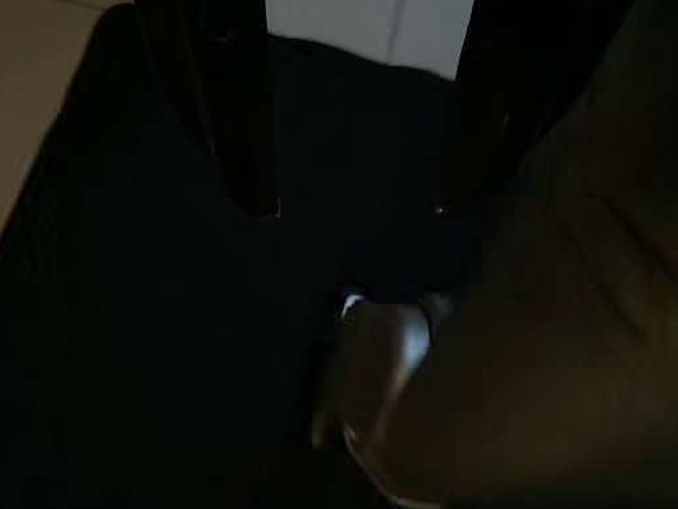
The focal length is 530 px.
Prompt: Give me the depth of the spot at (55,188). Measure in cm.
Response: 55.2 centimeters

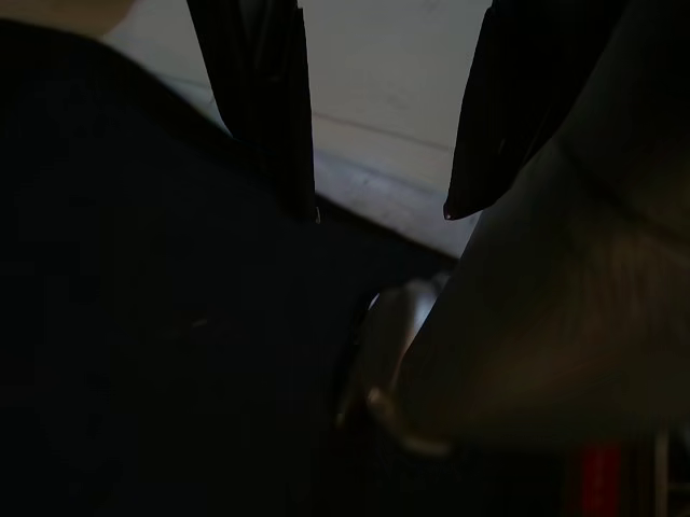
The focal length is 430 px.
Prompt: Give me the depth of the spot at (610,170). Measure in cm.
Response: 9.3 centimeters

